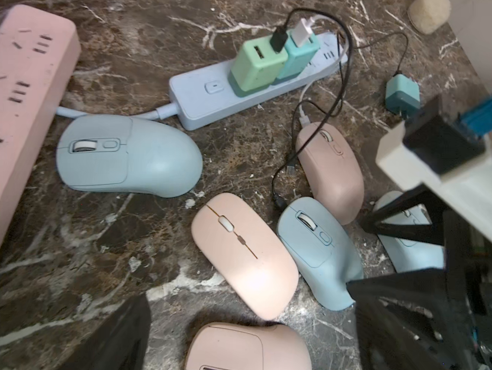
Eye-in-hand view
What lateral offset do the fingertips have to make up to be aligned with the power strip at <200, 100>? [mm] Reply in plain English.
Laterally, the power strip at <200, 100> lies away from the gripper tips by 45 millimeters to the left.

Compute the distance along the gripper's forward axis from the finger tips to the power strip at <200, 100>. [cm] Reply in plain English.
The approach depth from the fingertips to the power strip at <200, 100> is about 17.1 centimeters.

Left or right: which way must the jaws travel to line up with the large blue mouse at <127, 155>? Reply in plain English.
The side of the gripper that the large blue mouse at <127, 155> is on is the left.

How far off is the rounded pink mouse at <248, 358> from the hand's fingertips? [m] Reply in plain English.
From the fingertips, the distance to the rounded pink mouse at <248, 358> comes to 0.118 meters.

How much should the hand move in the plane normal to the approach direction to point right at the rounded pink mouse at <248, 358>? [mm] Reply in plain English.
The sideways and vertical offset from the gripper's axis to the rounded pink mouse at <248, 358> is 1 millimeter to the left and 110 millimeters down.

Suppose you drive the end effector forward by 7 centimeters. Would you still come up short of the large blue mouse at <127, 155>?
Yes.

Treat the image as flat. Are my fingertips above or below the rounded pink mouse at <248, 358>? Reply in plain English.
The fingertips appear above the rounded pink mouse at <248, 358> in the image.

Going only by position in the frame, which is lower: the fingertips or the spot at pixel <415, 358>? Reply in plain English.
The spot at pixel <415, 358> is lower in the frame.

